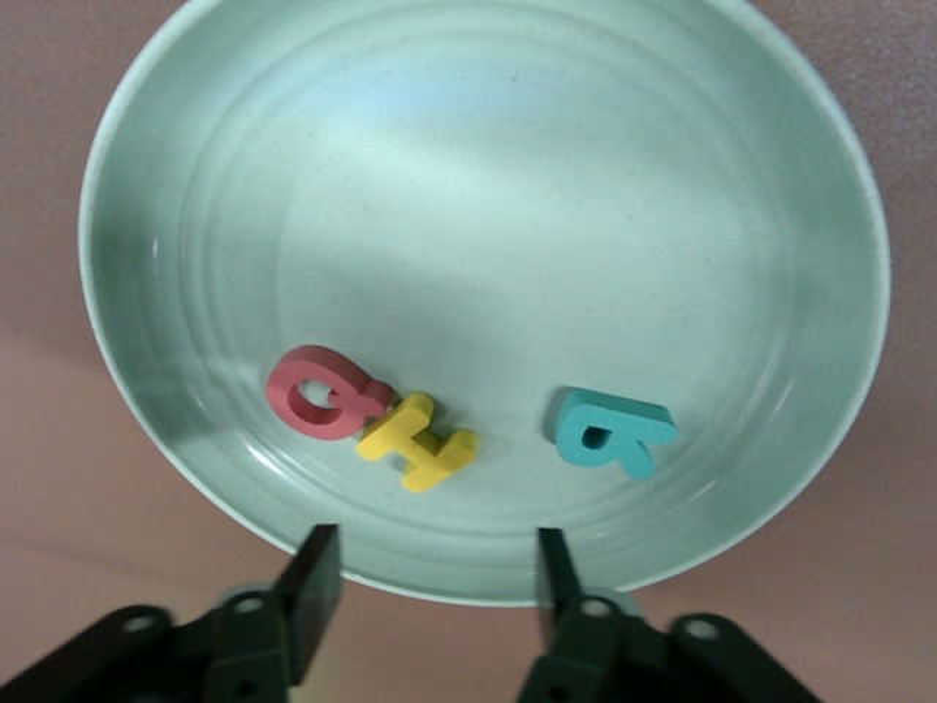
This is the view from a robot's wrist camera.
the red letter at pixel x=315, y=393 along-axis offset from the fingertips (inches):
0.9
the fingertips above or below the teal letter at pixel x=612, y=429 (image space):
below
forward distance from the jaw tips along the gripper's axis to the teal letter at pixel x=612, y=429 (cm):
1.2
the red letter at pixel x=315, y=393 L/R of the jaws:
left
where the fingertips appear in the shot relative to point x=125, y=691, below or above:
above
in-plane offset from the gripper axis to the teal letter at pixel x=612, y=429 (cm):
right 5.3 / up 4.0
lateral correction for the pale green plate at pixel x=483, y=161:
right
